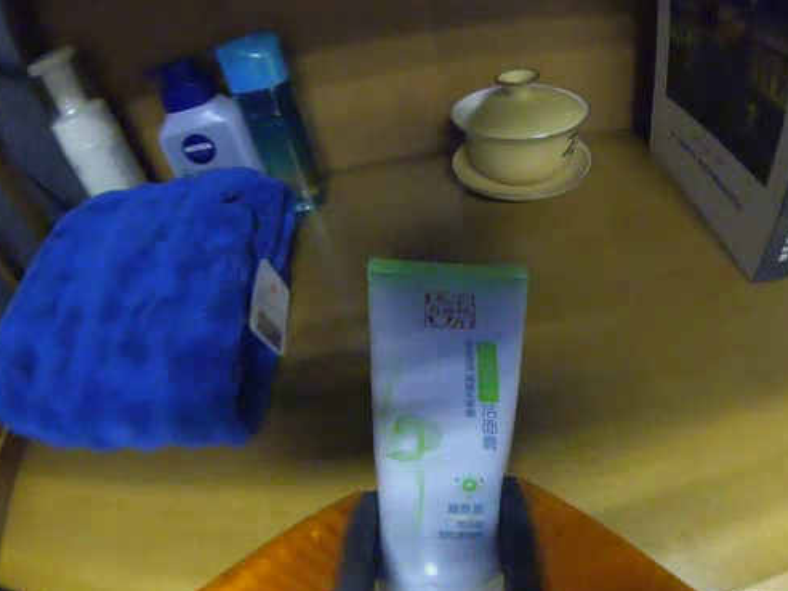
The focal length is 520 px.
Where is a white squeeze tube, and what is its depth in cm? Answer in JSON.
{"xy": [446, 444], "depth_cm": 11.9}
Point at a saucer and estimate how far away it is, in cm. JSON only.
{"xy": [521, 191], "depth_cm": 33.1}
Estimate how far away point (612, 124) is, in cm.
40.2
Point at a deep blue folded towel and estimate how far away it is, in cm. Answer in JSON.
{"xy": [136, 306], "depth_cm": 23.2}
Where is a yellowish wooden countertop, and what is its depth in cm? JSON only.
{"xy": [681, 396], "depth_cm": 22.4}
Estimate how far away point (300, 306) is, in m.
0.30
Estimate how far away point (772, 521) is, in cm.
16.8
